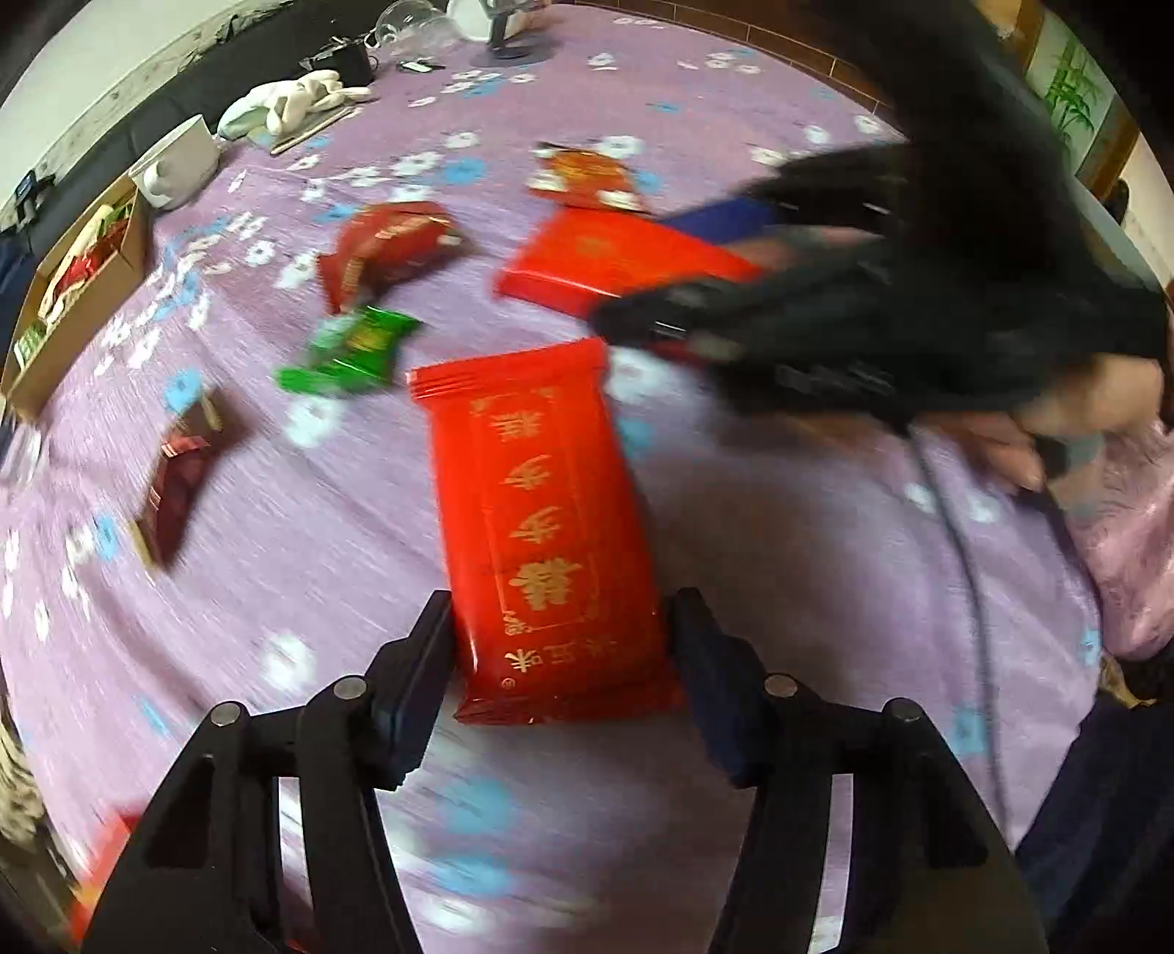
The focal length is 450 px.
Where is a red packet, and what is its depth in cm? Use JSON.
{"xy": [560, 627], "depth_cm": 10.1}
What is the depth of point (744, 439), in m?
0.139
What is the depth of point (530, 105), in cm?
23.0
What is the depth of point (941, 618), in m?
0.114
